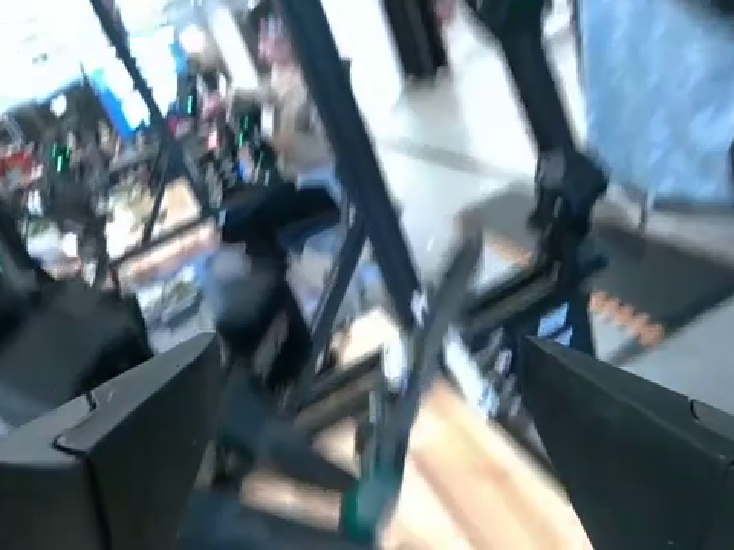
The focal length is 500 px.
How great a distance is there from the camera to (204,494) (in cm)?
18.6

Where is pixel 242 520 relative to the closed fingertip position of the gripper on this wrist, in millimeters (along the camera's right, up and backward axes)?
(-48, -72, -70)

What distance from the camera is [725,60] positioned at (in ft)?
5.897

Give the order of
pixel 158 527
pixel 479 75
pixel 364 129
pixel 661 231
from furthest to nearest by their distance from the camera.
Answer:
pixel 479 75 → pixel 661 231 → pixel 364 129 → pixel 158 527

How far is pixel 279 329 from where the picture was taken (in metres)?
0.254

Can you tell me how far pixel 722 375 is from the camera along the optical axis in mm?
1593

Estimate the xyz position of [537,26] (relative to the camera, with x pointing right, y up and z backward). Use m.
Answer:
(0.187, 0.274, -0.562)

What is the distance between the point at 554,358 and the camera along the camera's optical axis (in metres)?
0.098

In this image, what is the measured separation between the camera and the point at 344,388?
67.4 centimetres

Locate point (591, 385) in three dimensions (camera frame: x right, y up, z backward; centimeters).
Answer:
(3.8, -1.9, -8.6)

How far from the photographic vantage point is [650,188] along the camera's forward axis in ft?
7.793

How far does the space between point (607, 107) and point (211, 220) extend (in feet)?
5.910

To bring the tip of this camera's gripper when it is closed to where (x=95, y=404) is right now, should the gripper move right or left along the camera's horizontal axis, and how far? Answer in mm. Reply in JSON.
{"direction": "left", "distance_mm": 42}

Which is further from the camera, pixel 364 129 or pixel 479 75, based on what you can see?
pixel 479 75

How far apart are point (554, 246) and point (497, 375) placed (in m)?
0.194

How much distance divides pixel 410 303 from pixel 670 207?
2211 mm

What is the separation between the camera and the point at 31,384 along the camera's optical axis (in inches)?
6.45

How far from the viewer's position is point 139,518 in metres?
0.068

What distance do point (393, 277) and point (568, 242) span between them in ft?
0.847

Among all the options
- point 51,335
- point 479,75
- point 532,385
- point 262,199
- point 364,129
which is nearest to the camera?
point 532,385

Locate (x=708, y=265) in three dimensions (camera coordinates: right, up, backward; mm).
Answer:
(1349, 39, -2058)

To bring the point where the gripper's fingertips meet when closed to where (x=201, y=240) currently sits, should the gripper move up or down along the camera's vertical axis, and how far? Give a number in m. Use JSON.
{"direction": "up", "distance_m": 0.134}

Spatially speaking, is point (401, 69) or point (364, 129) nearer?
point (364, 129)

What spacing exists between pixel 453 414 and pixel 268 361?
1.295ft

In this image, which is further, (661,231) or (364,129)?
(661,231)

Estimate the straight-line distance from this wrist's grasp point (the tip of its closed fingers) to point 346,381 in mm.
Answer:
591

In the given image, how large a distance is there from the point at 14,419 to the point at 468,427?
483 millimetres
